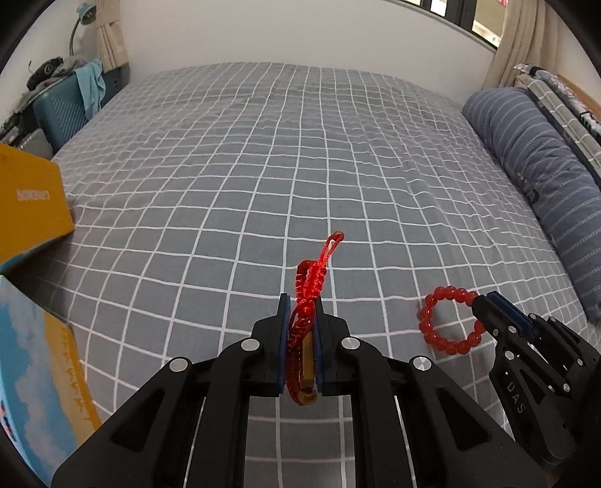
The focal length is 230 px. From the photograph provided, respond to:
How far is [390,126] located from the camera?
0.521 meters

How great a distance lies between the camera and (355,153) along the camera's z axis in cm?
40.2

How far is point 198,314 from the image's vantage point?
0.624ft

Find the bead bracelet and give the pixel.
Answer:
(446,319)

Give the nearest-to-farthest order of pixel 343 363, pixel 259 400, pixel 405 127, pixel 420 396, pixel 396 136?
pixel 420 396, pixel 343 363, pixel 259 400, pixel 396 136, pixel 405 127

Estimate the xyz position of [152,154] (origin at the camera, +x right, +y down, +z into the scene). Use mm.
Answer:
(-292, -185, 367)

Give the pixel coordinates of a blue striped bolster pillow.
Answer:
(541, 179)

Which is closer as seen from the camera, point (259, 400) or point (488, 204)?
point (259, 400)

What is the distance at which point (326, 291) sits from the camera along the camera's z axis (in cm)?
22.0

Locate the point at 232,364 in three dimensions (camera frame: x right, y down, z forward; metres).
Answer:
(-0.021, 0.037, 0.063)

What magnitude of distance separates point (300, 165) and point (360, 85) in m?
0.525

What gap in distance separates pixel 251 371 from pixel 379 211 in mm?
282

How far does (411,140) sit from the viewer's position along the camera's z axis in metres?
0.490

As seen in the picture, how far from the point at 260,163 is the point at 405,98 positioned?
24.90 inches

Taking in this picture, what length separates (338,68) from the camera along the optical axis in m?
0.703

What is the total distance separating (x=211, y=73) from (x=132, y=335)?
861mm

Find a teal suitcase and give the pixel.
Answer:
[59,109]

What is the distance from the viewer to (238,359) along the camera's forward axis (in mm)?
66

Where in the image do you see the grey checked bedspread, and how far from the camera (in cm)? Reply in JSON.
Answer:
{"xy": [225, 169], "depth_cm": 33.8}

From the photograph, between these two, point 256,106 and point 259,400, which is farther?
point 256,106

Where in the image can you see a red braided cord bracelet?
(309, 285)

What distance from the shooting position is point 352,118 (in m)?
0.510
